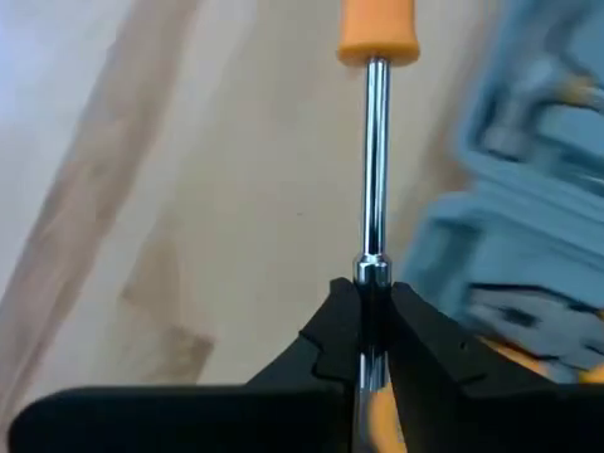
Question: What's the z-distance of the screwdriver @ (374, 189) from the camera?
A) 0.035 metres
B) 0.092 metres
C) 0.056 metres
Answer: B

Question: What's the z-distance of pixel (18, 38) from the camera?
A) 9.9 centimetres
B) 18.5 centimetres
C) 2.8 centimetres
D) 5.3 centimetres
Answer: B

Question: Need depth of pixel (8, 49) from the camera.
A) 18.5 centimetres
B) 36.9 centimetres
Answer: A

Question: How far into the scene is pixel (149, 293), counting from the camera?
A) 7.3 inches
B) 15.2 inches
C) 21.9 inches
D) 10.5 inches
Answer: A

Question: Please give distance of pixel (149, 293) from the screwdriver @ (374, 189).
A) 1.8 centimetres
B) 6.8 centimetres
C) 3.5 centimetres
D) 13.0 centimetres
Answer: D

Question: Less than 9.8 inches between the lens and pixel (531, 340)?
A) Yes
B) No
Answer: A

